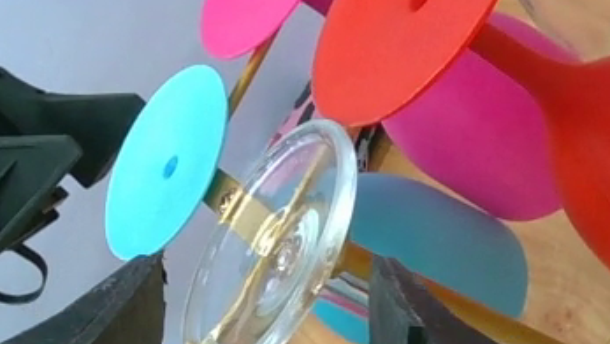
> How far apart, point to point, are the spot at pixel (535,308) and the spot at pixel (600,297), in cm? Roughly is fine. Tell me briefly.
Approximately 6 centimeters.
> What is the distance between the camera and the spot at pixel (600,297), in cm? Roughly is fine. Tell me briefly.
Maybe 51 centimeters.
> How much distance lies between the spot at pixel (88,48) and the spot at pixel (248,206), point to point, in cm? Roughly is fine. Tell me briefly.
Close to 66 centimeters.
